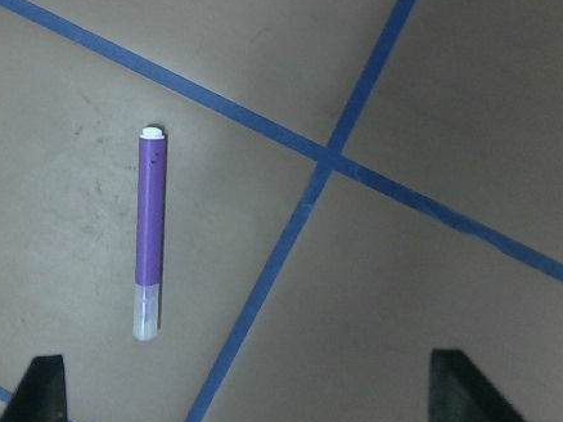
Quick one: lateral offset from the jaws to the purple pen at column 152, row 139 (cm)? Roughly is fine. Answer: For the purple pen at column 152, row 139: 4 cm to the left.
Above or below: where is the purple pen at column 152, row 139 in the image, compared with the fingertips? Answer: In the image, the purple pen at column 152, row 139 is above the fingertips.
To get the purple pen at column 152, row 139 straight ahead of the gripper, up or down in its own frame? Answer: In the gripper's frame, the vertical direction toward the purple pen at column 152, row 139 is up.
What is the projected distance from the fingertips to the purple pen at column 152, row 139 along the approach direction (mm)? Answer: About 205 mm along the axis.
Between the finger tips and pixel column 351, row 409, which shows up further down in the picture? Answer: In the picture, pixel column 351, row 409 appears further down.
